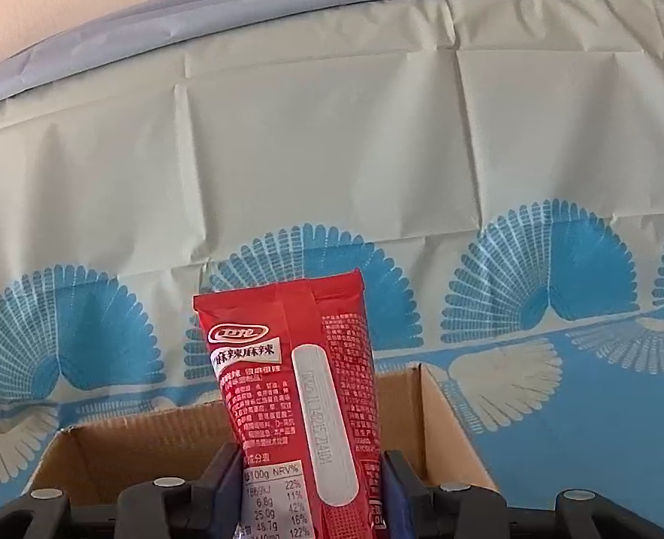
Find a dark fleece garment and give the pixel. No dark fleece garment visible
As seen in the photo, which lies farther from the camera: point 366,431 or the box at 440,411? box at 440,411
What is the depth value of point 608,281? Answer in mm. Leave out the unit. 662
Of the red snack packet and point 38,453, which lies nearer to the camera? red snack packet
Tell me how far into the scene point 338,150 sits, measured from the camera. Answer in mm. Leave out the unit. 635
